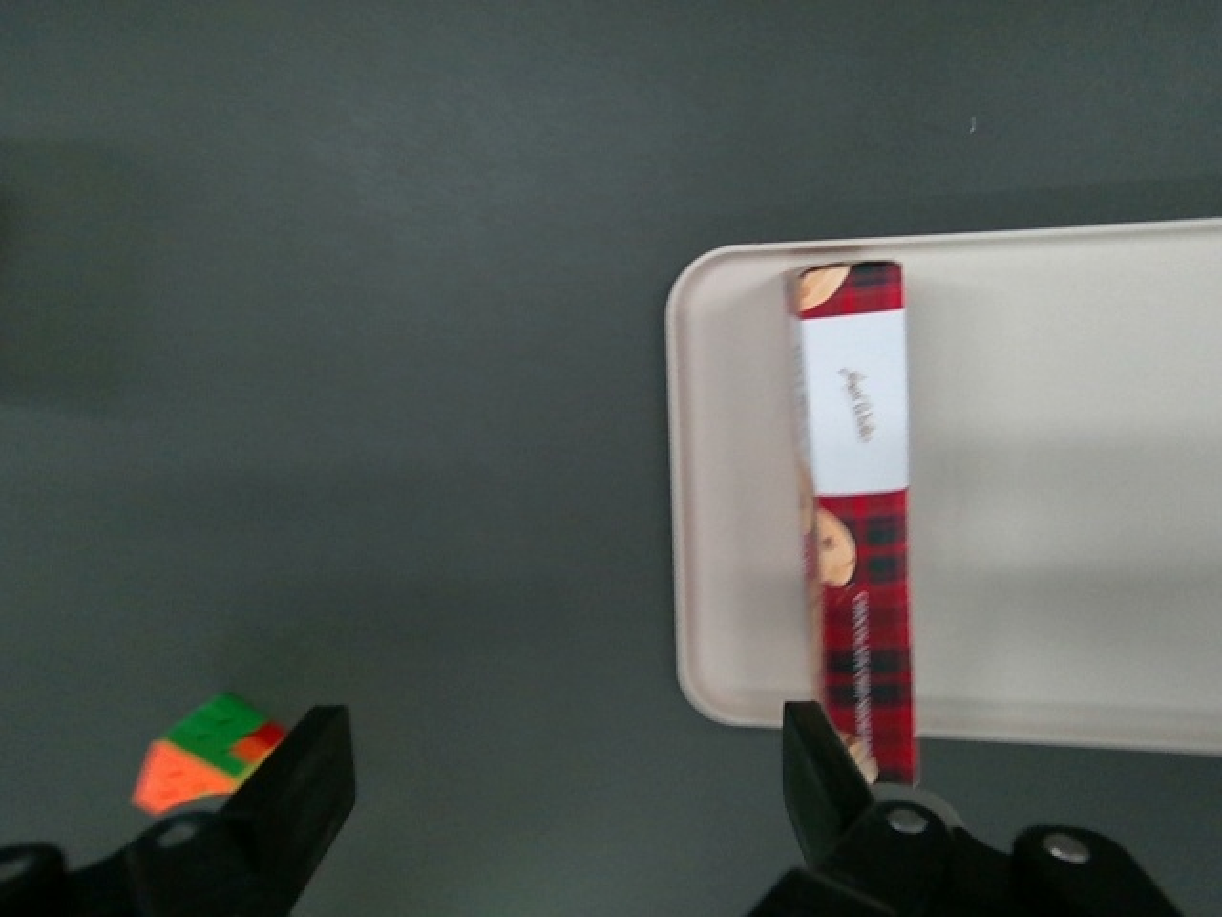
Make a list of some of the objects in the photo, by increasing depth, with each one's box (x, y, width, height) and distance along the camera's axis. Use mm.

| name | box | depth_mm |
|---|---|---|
| red plaid cookie box | [789, 262, 127, 521] | 317 |
| beige plastic tray | [666, 220, 556, 533] | 357 |
| colorful puzzle cube | [132, 693, 152, 123] | 476 |

